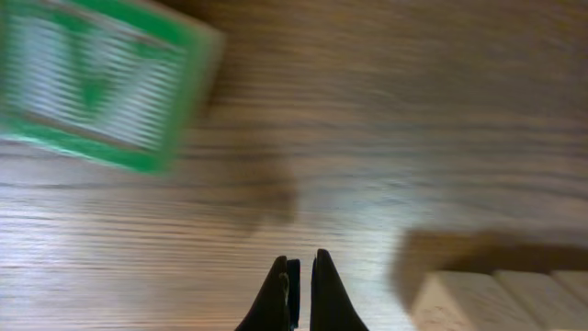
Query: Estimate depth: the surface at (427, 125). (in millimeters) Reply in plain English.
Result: The camera is 97 mm from the surface at (427, 125).
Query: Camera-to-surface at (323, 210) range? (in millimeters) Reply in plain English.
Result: Around 106 mm.
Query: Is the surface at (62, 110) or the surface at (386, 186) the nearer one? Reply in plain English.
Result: The surface at (62, 110) is the nearer one.
